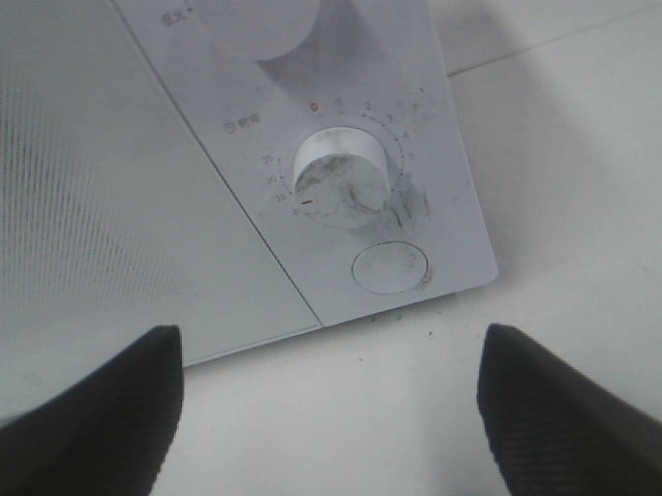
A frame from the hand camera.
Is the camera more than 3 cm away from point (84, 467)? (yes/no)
Yes.
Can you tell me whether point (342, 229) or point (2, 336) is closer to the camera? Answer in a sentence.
Weighing point (342, 229) against point (2, 336) for camera distance, the nearer is point (342, 229).
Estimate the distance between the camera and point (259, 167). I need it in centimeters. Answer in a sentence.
The image puts point (259, 167) at a depth of 20.5 cm.
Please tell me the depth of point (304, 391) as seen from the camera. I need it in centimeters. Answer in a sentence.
Along the camera's viewing axis, point (304, 391) is 27.1 cm out.
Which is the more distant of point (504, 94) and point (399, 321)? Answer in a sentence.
Of point (504, 94) and point (399, 321), the one sitting further away is point (504, 94).
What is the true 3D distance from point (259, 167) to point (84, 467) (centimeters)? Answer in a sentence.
The distance from point (259, 167) to point (84, 467) is 14.3 cm.
